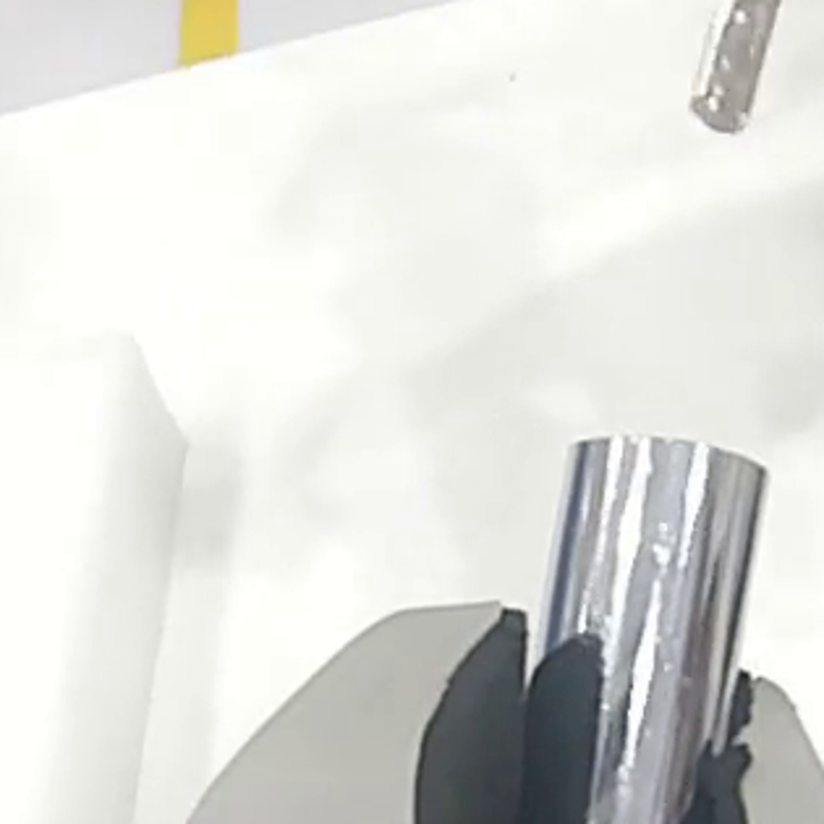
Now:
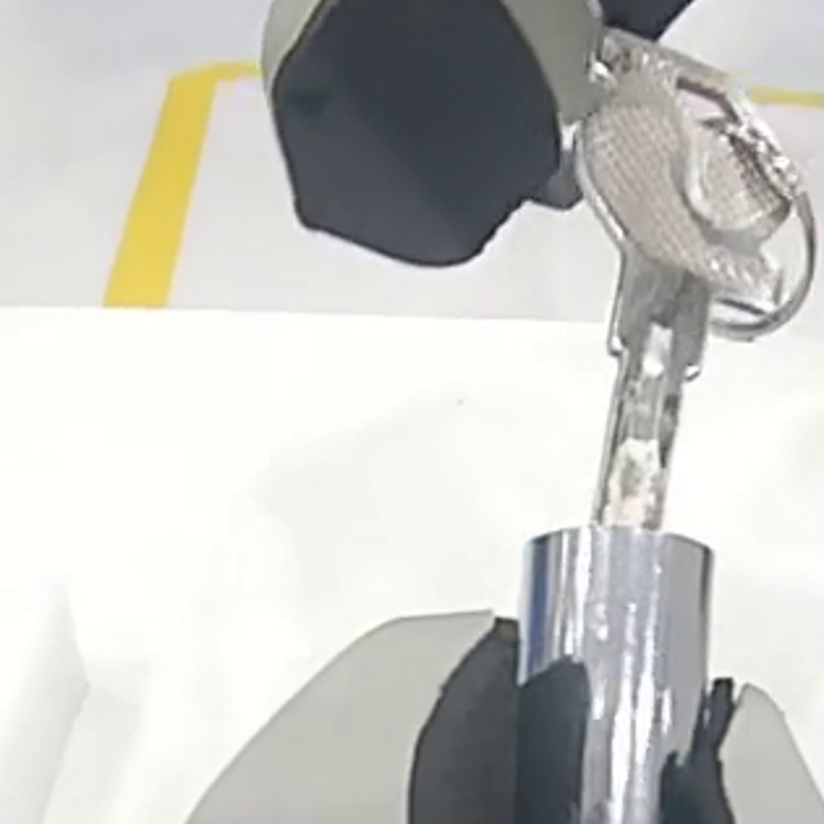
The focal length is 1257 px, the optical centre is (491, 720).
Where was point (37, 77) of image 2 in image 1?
out of view
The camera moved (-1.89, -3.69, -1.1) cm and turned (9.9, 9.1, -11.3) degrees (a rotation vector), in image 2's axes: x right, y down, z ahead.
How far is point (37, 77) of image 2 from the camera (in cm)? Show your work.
Same point in image 1: out of view, so can't triangulate
Estimated depth ≈ 266.2 cm
